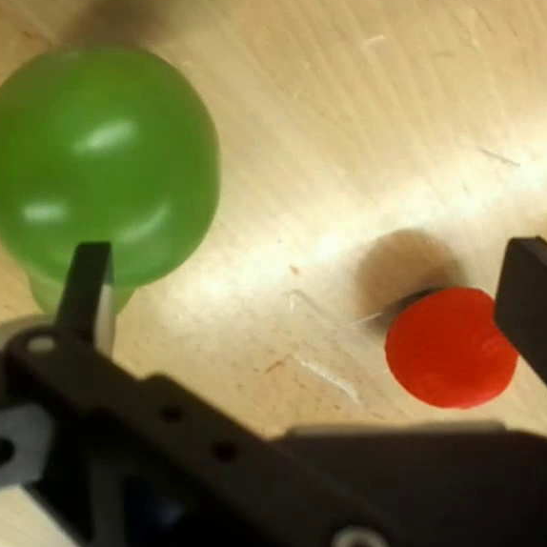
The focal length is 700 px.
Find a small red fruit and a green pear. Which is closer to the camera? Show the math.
Small red fruit: pixel (447, 348), depth ≈ 23.9 cm
Green pear: pixel (94, 159), depth ≈ 15.8 cm
Compare the depths: 15.8 < 23.9
Answer: green pear
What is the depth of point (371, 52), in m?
0.216
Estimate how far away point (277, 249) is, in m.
0.250
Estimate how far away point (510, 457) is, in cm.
8.8
